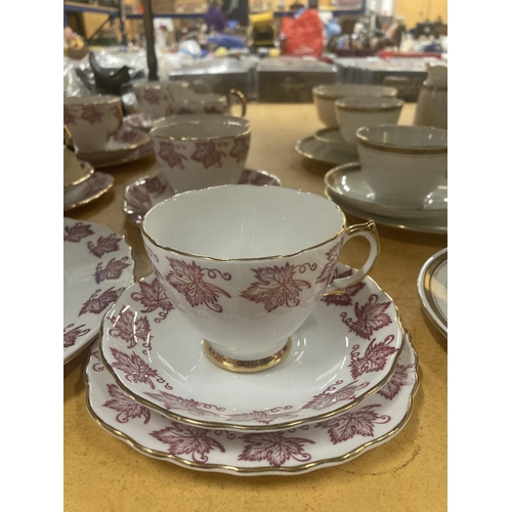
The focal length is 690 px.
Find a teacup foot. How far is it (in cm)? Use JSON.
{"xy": [247, 364], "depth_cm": 36.7}
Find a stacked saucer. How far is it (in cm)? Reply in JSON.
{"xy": [254, 408], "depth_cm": 33.8}
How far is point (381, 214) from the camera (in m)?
0.526
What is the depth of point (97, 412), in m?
0.327
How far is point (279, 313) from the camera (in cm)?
34.1
